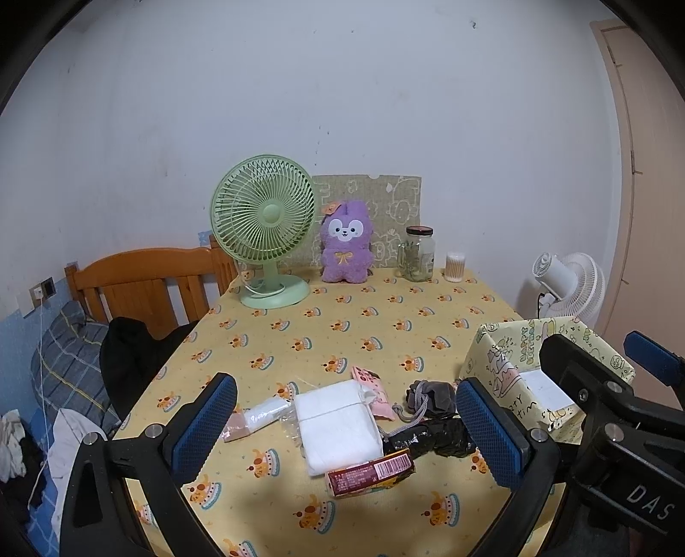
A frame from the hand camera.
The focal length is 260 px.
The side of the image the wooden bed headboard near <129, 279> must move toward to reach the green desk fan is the right.
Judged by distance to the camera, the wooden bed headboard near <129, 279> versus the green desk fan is farther.
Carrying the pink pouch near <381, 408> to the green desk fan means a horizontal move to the left in the frame.
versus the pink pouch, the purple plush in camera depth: farther
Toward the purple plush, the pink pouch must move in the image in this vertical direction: up.
